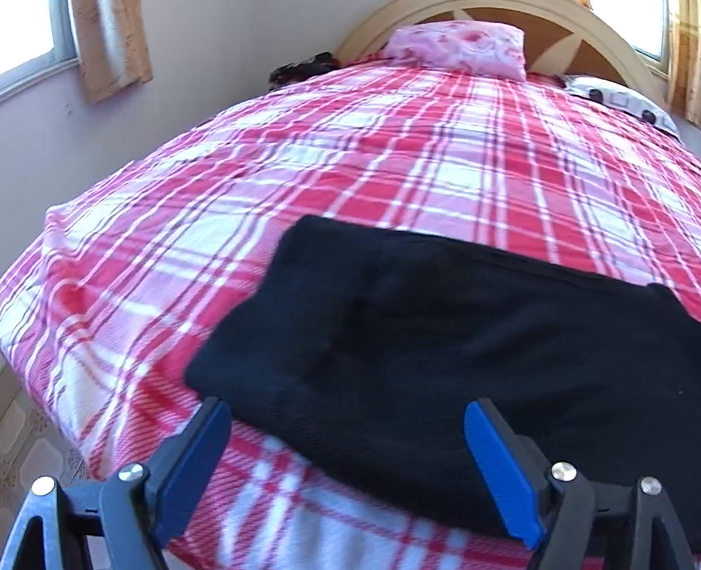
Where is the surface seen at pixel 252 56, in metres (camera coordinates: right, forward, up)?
(-0.555, 1.616, 1.336)

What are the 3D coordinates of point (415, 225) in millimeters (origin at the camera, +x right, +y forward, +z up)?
(47, 245, 43)

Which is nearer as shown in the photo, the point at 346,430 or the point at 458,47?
the point at 346,430

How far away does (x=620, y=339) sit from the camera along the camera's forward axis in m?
0.144

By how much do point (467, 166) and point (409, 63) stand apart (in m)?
1.081

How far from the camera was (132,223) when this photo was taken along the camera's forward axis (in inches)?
10.63

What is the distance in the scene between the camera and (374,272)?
0.173 meters

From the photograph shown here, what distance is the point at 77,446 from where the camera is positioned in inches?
5.00

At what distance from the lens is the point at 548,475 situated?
6.4 cm

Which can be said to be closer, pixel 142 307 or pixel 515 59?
pixel 142 307

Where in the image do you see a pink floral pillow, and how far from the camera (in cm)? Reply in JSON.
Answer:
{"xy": [460, 47], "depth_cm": 102.3}

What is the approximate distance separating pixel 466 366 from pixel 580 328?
72mm

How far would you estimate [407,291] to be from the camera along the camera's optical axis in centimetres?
16.7

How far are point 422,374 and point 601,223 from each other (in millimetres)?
264

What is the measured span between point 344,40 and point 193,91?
0.856 meters

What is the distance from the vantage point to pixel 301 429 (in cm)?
11.3

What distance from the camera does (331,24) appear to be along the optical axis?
1513 mm

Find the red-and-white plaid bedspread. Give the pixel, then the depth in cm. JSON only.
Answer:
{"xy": [412, 174], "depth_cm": 31.8}

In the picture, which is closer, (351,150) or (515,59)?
(351,150)
